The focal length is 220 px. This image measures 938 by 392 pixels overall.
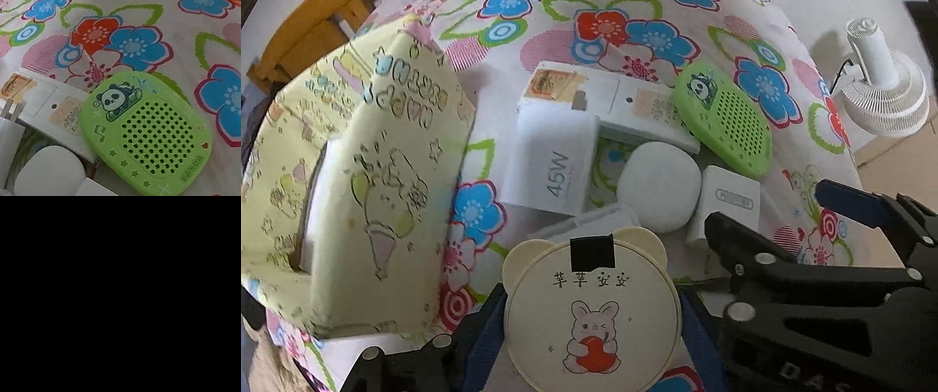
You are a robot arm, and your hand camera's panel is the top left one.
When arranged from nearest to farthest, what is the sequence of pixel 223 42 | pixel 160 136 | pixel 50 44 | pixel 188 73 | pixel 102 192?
pixel 102 192
pixel 160 136
pixel 188 73
pixel 223 42
pixel 50 44

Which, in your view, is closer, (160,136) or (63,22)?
(160,136)

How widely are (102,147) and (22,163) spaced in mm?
78

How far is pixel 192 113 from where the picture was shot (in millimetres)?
157

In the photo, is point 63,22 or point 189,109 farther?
point 63,22

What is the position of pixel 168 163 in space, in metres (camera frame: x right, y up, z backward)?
(0.031, -0.042, -0.137)

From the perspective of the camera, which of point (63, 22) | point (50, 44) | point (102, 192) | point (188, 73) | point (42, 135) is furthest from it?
point (63, 22)

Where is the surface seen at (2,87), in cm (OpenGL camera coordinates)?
(-11.0, 1.6, -19.0)

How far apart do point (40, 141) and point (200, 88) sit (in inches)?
5.63

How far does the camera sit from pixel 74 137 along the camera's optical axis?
15.0 centimetres

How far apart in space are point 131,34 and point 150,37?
2.0 centimetres

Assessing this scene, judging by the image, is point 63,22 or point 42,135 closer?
point 42,135

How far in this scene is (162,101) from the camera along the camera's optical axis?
0.157 meters

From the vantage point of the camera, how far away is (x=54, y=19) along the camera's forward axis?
28.1 centimetres

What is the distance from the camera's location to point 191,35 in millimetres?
230

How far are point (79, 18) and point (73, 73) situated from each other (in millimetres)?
100

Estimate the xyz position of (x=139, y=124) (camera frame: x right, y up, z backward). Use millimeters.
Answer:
(13, -18, -146)

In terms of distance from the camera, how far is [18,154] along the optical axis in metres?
0.170

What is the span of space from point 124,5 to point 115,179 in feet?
0.738

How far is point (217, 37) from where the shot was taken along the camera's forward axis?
0.227m

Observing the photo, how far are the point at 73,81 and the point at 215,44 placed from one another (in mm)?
150

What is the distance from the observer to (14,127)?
0.497ft

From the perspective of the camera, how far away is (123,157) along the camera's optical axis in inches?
5.30
